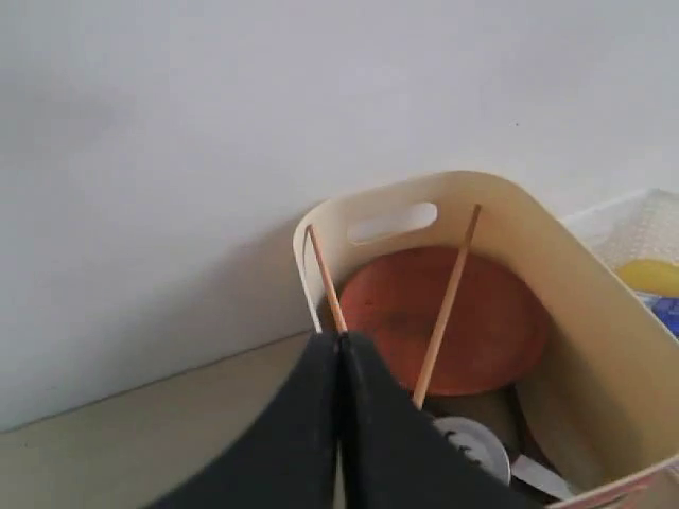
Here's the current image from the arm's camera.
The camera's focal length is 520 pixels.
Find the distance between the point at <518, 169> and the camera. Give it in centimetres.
About 44.5 cm from the camera.
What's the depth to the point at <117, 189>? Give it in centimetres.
33.3 cm, roughly.
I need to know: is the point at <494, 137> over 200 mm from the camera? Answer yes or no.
yes
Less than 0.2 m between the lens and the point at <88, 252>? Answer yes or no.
no
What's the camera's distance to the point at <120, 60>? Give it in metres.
I'd estimate 0.287 m.
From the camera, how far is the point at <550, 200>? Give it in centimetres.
The point at <550, 200> sits about 48.2 cm away.
